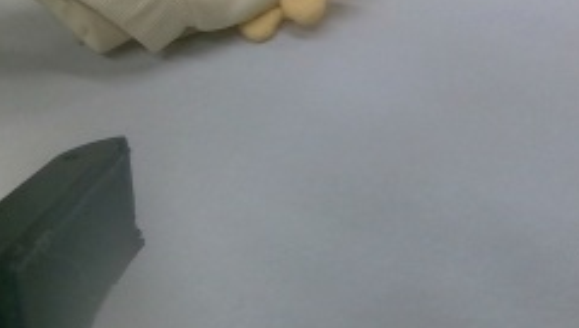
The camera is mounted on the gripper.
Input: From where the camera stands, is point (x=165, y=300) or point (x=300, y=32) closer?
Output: Point (x=165, y=300).
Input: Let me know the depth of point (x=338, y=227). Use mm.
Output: 180 millimeters.
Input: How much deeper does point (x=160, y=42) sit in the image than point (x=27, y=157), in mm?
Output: 38 millimeters.
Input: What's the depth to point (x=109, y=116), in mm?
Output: 234 millimeters.
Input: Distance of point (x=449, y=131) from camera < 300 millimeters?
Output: Yep.
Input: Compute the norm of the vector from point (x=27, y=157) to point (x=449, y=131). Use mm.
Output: 172 millimeters.
